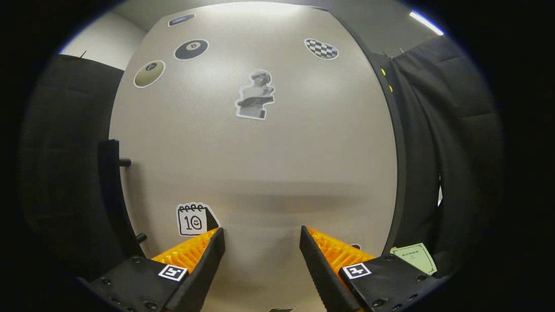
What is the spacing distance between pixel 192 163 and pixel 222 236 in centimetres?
8.9

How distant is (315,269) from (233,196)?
106mm

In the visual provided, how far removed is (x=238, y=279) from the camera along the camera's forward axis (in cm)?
13.4

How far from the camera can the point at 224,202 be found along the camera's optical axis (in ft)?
0.478

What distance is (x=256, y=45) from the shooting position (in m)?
0.178

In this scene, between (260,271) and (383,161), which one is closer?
(260,271)

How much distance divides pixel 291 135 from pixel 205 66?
148 millimetres

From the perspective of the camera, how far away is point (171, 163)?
0.462 feet

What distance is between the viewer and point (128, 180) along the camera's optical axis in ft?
0.414

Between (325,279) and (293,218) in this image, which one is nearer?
(325,279)

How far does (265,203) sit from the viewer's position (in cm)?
15.3

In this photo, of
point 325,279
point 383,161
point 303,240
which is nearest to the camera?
point 325,279

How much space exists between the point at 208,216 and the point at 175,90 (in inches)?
6.60

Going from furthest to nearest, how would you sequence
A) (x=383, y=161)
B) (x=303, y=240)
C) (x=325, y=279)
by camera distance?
(x=383, y=161) → (x=303, y=240) → (x=325, y=279)

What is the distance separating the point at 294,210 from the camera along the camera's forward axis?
0.157 m

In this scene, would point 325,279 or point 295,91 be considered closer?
point 325,279

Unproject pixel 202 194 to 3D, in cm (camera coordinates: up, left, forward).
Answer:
(-4.3, 7.4, 14.3)

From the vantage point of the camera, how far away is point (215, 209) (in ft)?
0.470

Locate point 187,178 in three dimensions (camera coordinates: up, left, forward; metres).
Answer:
(-0.025, 0.090, 0.142)

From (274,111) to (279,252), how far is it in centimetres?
17.4

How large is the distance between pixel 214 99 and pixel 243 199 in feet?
0.408

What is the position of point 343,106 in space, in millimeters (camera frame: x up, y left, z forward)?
(70, -83, 184)

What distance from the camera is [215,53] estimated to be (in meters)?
0.166
